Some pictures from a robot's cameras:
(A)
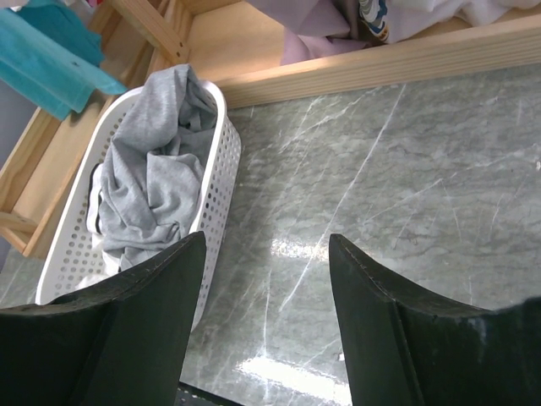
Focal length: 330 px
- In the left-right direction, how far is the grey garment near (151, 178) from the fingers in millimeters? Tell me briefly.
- For the grey garment near (151, 178): 133 mm left.
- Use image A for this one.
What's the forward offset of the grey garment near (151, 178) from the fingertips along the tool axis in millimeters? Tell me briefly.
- Around 168 mm forward.
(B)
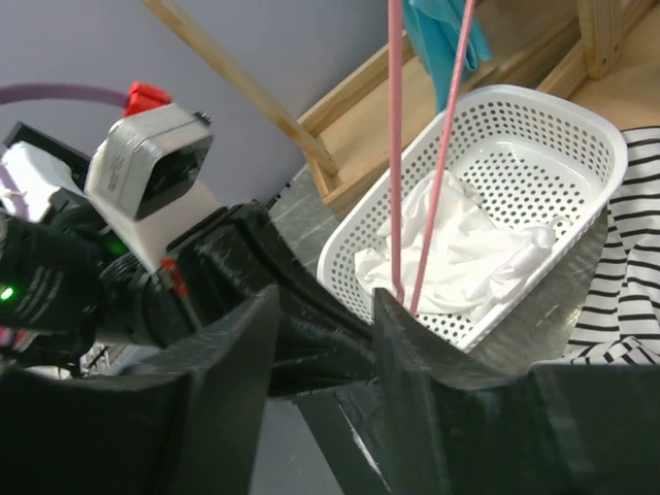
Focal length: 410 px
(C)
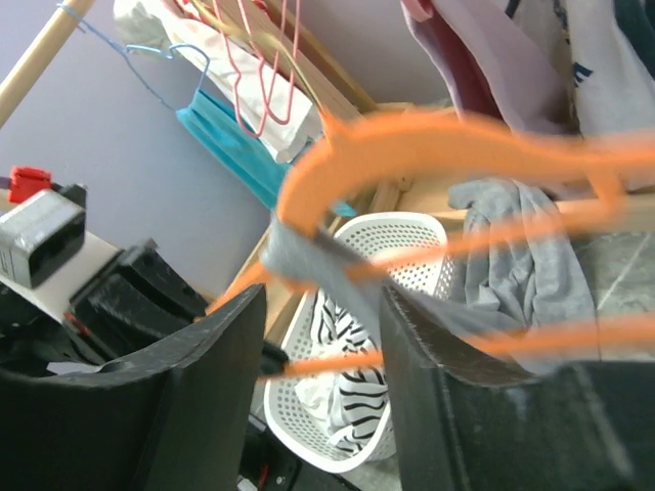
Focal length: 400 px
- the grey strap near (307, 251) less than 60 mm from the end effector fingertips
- Yes
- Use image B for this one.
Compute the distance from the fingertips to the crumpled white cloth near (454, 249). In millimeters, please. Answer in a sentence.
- It measures 366 mm.
